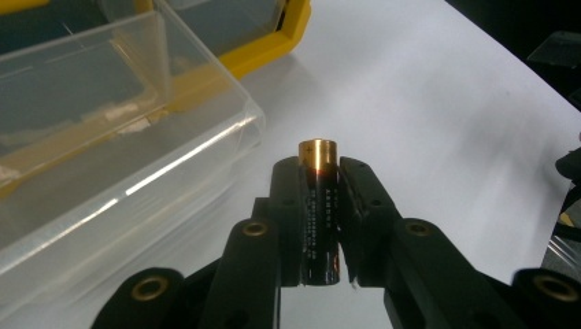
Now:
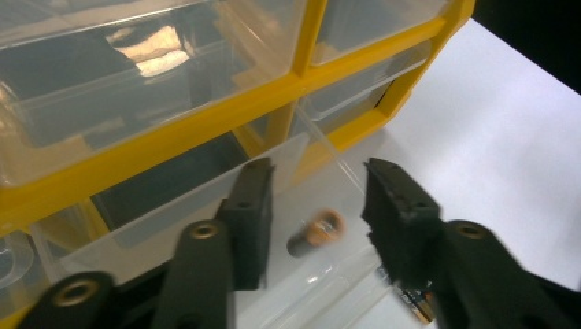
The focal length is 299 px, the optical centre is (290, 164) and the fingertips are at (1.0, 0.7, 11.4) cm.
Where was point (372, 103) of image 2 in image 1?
[273, 24]
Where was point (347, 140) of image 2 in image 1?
[246, 61]
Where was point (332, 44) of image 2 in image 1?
out of view
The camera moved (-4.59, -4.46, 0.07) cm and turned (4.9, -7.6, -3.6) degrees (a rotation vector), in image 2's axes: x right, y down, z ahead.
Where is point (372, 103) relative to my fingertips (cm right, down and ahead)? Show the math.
In image 1: (273, 24)
Lens distortion: small
Without the rotation = (273, 24) rotated by (-4.9, 7.6, 3.6) degrees = (320, 54)
Shift in x = 320 - 372 = -52 px
Pixels from centre = 320 - 290 = 30 px
Depth = (focal length · move right - pixels from centre · move ahead) / shift = (299 · (-4.59) - 30 · 0.07) / (-52) = (-1372.41 - 2.1) / (-52) = -1374.51 / (-52) = 26.4 cm
Right of the camera = (x - centre x) · depth / focal length = (372 - 290) · 26.4 / 299 = 7.2 cm
Down from the camera = (y - centre y) · depth / focal length = (103 - 164) · 26.4 / 299 = -5.4 cm
From the fingertips = (right, down, depth) - fingertips = (7.2, -5.4, 26.4) - (1.0, 0.7, 11.4) = (6.2, -6.1, 15.0) cm
Would the fingertips close on that exact spot? no
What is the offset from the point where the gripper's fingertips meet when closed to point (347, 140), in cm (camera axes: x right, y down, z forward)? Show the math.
In image 1: (246, 61)
Lens distortion: small
Without the rotation = (246, 61) rotated by (-4.9, 7.6, 3.6) degrees = (292, 88)
Shift in x = 292 - 347 = -55 px
Pixels from centre = 292 - 290 = 2 px
Depth = (focal length · move right - pixels from centre · move ahead) / shift = (299 · (-4.59) - 2 · 0.07) / (-55) = (-1372.41 - 0.14) / (-55) = -1372.55 / (-55) = 25.0 cm
Right of the camera = (x - centre x) · depth / focal length = (347 - 290) · 25.0 / 299 = 4.8 cm
Down from the camera = (y - centre y) · depth / focal length = (140 - 164) · 25.0 / 299 = -2.0 cm
From the fingertips = (right, down, depth) - fingertips = (4.8, -2.0, 25.0) - (1.0, 0.7, 11.4) = (3.8, -2.7, 13.6) cm
Would the fingertips close on that exact spot? no
